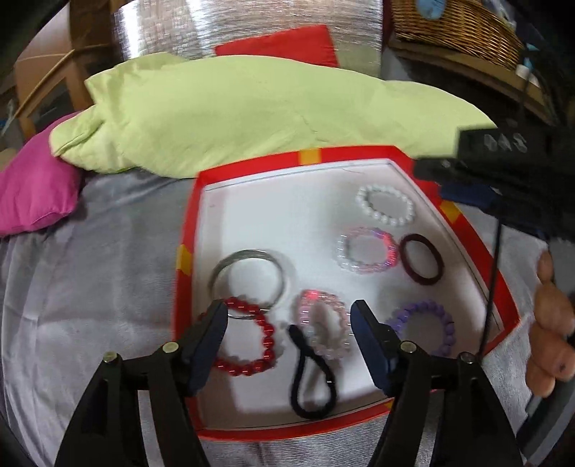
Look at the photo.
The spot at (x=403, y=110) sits 25.0 centimetres from the camera.
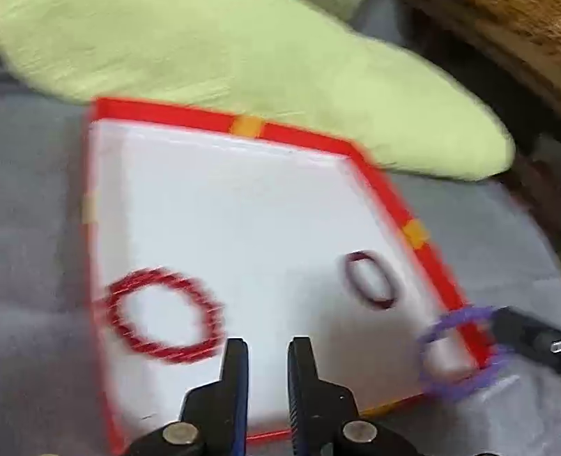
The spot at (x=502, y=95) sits 98.5 centimetres from the camera.
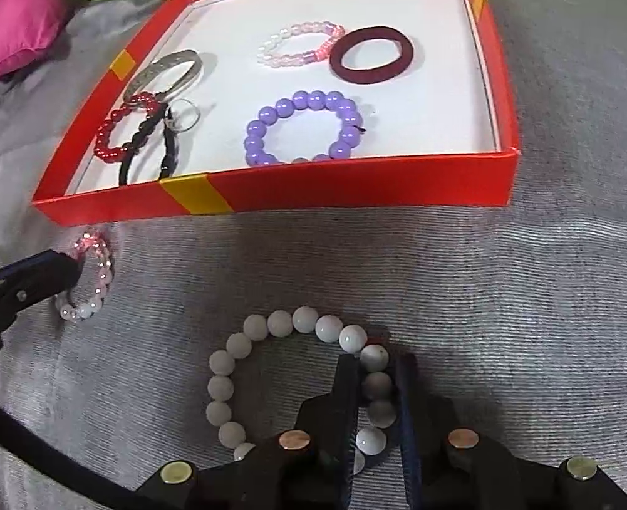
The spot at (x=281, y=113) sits 18.7 centimetres from the camera.
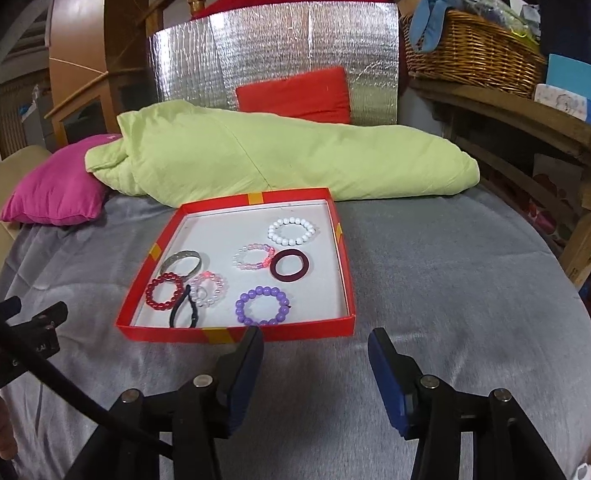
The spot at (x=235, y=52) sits 79.2 centimetres from the camera.
